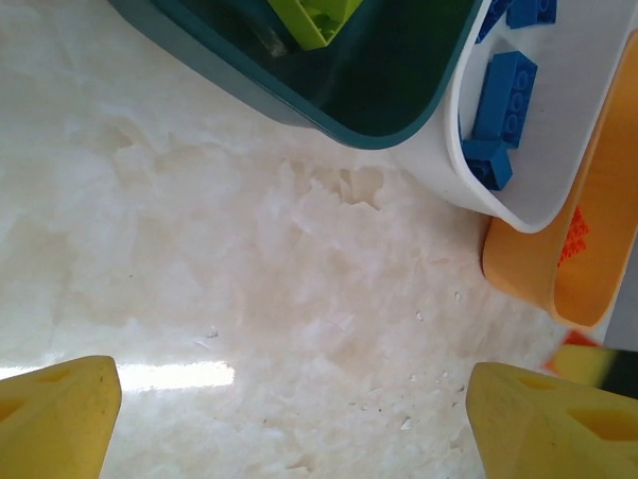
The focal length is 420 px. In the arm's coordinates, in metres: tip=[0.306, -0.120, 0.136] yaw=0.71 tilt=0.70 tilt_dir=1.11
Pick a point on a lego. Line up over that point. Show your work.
Lego: pixel (512, 72)
Going straight down, the gripper lands at: (128, 260)
Error right in the image ≈ 0.263 m
Error up in the image ≈ 0.104 m
Image right, in the arm's axes = (cos(yaw), sin(yaw)) = (cos(0.71), sin(0.71)) = (0.758, 0.652)
Image up, in the arm's axes = (-sin(yaw), cos(yaw)) = (-0.652, 0.758)
Move = error right × image right + error up × image up = 0.263 × (0.758, 0.652) + 0.104 × (-0.652, 0.758) = (0.132, 0.250) m
Goal = tip + move = (0.306, -0.120) + (0.132, 0.250) = (0.438, 0.130) m
Distance to move = √(0.132² + 0.250²) = 0.283 m
Already lined up (within 0.02 m)? 0.283 ≥ 0.02, so no
